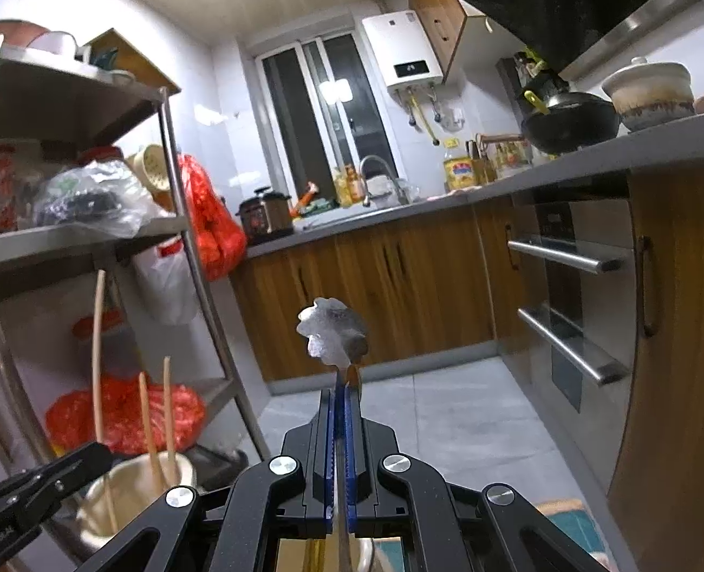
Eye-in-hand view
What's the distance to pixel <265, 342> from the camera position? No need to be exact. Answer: 1.6 m
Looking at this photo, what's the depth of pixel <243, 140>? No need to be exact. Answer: 1.9 m
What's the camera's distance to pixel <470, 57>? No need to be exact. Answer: 1.4 m
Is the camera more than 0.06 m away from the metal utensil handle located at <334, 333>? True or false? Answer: True
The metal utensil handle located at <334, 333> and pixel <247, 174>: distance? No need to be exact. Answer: 2.0 m
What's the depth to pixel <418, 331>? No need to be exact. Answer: 1.5 m
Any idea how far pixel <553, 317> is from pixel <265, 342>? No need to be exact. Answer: 1.3 m
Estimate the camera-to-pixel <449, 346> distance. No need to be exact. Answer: 1.5 m
